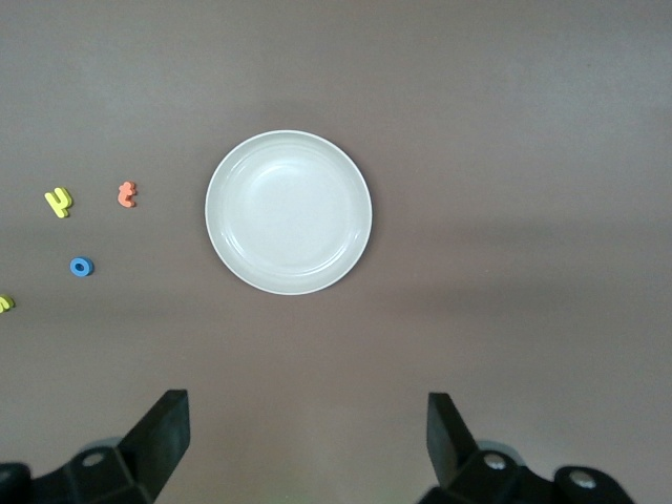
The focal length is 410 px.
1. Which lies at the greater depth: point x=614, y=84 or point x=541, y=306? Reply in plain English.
Looks like point x=541, y=306.
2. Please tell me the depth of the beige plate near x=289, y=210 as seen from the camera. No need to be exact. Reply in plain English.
The beige plate near x=289, y=210 sits about 50 cm away.
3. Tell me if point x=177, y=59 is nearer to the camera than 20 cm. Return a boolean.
False
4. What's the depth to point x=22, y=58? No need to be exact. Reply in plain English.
About 46 cm from the camera.
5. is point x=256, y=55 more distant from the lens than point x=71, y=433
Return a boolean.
False
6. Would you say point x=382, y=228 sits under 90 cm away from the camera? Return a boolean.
True
